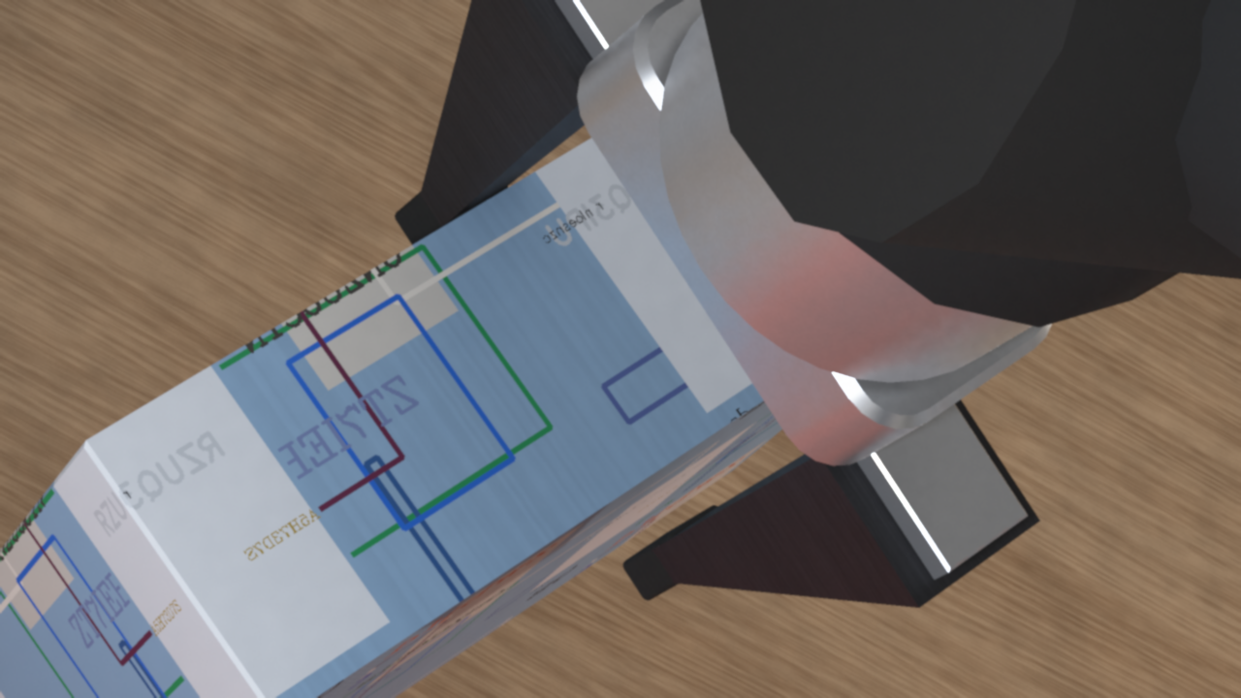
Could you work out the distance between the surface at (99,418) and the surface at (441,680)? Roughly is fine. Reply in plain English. I'd say 23 centimeters.
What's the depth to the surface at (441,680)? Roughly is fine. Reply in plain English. Close to 220 centimeters.
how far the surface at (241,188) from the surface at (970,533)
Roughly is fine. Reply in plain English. Best guess: 165 centimeters.
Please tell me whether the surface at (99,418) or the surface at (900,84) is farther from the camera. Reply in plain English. The surface at (99,418), by depth.
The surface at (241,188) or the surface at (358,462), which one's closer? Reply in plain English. It's the surface at (358,462).
